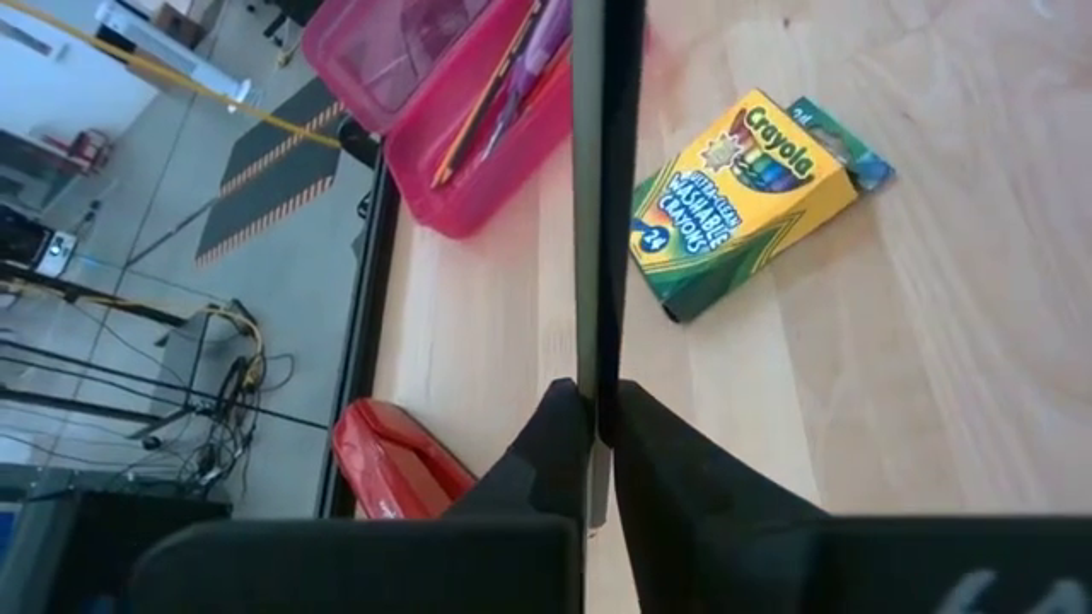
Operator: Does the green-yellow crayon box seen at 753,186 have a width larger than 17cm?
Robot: No.
